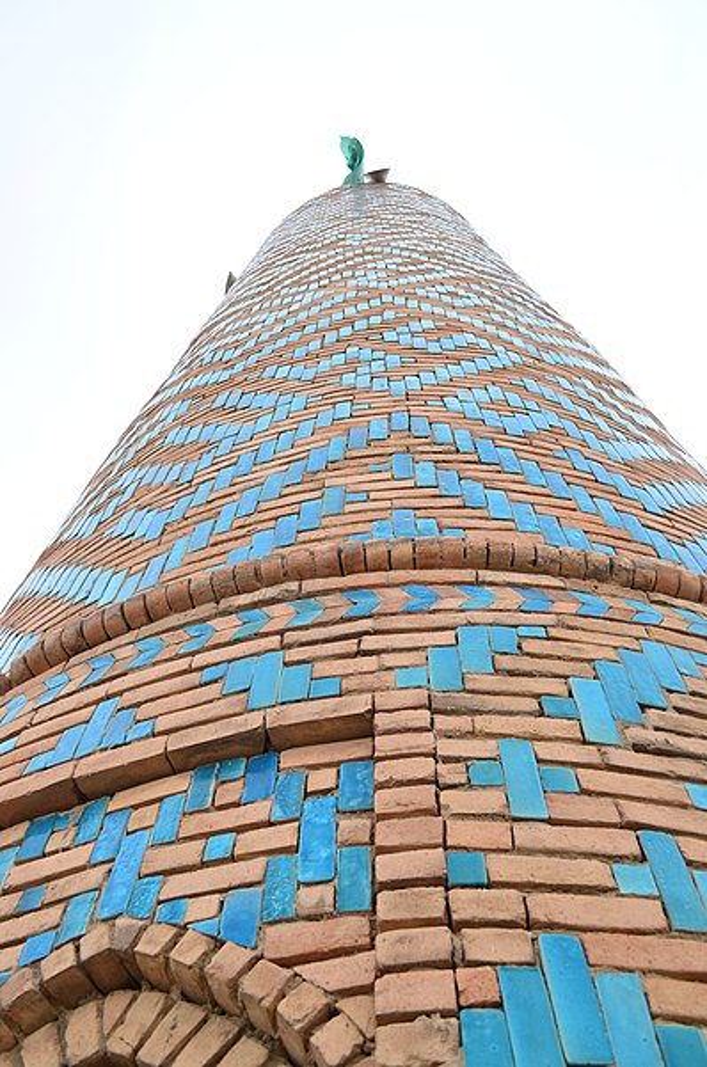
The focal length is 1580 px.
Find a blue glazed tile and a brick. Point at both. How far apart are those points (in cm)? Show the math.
Blue glazed tile: at (574, 1000), depth ~ 223.0 cm
Brick: at (594, 913), depth ~ 237.4 cm
Gap across the image ~ 10.1 cm
Depth gap = 237.4 - 223.0 = 14.4 cm
Straight-line distance = sqrt(gap across the image**2 + depth gap**2) = sqrt(10.1**2 + 14.4**2) = 17.6 cm
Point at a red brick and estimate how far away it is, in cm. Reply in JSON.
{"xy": [414, 995], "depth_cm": 225.9}
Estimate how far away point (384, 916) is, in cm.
239.3
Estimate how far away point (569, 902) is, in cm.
238.9
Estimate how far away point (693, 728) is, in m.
2.879
